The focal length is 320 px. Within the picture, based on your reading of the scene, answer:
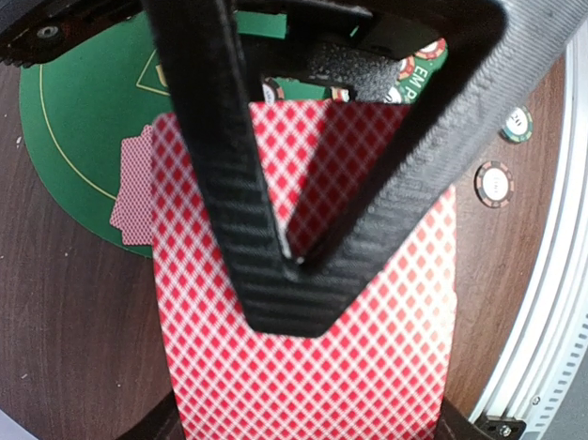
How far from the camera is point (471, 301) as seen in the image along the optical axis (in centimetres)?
23.1

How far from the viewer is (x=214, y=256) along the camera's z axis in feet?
0.199

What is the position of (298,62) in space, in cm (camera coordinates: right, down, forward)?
(0.1, -5.8, 10.6)

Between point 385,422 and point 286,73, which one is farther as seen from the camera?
point 286,73

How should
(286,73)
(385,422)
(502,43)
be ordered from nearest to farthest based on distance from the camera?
(502,43) → (385,422) → (286,73)

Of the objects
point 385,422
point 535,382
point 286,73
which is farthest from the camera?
point 535,382

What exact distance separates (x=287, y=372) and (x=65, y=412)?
363 millimetres

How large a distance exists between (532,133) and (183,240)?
30.6cm

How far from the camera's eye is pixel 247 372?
62mm

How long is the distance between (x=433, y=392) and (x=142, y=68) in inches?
11.65

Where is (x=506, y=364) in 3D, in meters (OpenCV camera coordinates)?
(0.201, 0.136, 0.230)

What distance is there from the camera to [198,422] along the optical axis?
0.207 ft

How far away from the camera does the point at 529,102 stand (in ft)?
0.749

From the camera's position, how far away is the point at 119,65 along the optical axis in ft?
0.771

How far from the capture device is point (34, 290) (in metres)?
0.243

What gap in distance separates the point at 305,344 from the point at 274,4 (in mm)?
88

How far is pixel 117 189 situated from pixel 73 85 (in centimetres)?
12.3

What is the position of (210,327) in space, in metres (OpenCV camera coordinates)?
(-0.017, 0.022, 0.062)

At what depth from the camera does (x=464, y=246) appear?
0.231 metres

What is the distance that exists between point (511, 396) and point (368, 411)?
0.964 ft

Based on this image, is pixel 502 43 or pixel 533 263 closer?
pixel 502 43

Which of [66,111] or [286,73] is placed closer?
[286,73]

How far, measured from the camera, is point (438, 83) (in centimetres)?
3.9
